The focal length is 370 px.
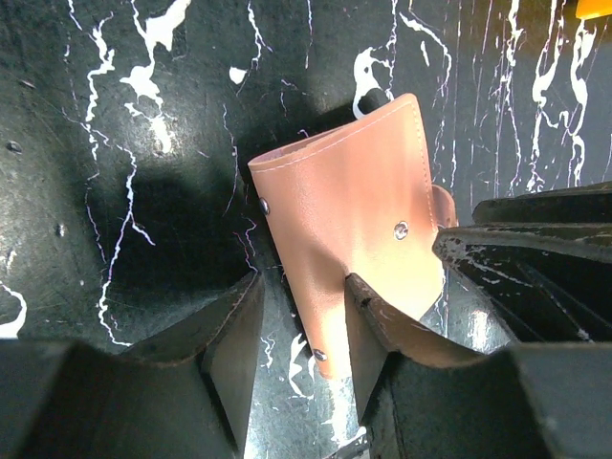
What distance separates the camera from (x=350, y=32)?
0.146 m

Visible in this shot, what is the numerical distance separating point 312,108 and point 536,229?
8.9cm

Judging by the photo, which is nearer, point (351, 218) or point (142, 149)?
point (142, 149)

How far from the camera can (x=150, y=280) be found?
13.0 centimetres

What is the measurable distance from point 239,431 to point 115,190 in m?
0.081

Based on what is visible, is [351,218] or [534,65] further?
[534,65]

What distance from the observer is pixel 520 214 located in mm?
141

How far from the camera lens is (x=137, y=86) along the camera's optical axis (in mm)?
113

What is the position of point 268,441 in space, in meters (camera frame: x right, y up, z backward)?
(-0.019, -0.100, -0.179)

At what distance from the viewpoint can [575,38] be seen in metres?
0.223

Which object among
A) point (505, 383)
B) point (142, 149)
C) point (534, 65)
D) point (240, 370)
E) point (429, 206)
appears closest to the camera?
point (505, 383)

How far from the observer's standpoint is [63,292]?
0.384 feet

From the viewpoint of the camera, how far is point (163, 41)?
0.373 feet

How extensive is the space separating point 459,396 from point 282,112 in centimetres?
11.8

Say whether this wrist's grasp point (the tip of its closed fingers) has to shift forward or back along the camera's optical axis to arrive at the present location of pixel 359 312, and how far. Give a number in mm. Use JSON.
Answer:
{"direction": "back", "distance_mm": 43}

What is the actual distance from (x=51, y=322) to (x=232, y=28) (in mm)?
112

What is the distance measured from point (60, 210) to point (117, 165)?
0.069ft

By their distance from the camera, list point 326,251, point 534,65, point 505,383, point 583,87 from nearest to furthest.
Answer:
point 505,383 → point 326,251 → point 534,65 → point 583,87

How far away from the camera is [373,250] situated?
6.12 inches

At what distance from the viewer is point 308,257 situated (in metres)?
0.137

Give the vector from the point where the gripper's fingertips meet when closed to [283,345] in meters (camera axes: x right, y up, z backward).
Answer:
(-0.009, -0.032, -0.019)

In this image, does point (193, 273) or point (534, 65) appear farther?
point (534, 65)

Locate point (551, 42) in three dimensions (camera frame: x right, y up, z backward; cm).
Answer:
(14.1, 11.0, -21.2)

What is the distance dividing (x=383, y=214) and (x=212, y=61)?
3.36 inches

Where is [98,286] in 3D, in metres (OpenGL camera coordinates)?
(-0.069, -0.018, -0.122)

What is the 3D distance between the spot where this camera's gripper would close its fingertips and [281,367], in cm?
4.9

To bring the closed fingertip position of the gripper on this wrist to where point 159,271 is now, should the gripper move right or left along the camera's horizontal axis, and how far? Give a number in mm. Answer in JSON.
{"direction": "left", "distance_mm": 50}
